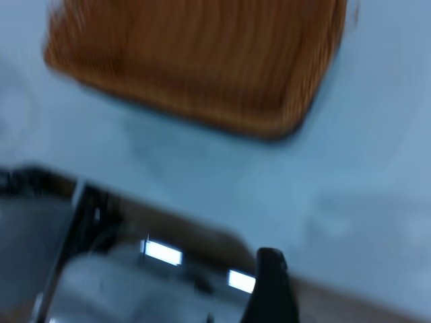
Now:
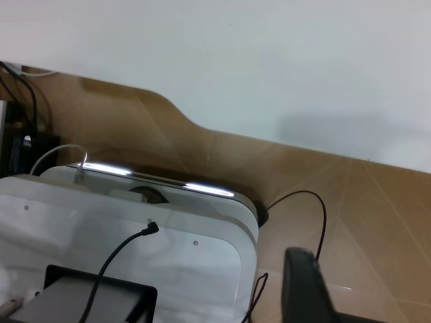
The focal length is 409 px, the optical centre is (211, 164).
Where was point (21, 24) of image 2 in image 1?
[144, 173]
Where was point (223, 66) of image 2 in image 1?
[280, 226]
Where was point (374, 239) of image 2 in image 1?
out of view
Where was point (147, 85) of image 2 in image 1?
[223, 229]
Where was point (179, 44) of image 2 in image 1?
[251, 205]
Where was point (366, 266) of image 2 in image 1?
out of view
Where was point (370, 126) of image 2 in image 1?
[386, 289]
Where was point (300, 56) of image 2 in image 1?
[338, 229]
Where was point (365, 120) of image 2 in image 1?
[383, 285]
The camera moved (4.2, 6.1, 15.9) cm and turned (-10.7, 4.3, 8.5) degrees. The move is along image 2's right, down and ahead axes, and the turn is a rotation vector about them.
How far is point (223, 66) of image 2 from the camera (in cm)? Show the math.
In image 1: (280, 226)
Lens distortion: small
Corrected for the turn = (280, 226) rotated by (10.7, -4.3, -8.5) degrees = (251, 141)
Disparity in y = 141 − 66 = 75 px
Pixels from centre = 141 − 164 = -23 px
Depth = (focal length × move down − pixels from centre × move ahead) ÷ disparity = (409 × 6.1 − (-23) × 15.9) ÷ 75 = (2494.9 − (-365.7)) ÷ 75 = 2860.6 ÷ 75 = 38.1 cm
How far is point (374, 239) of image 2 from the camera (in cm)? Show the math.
In image 1: out of view, so can't triangulate
Estimated depth ≈ 119.8 cm
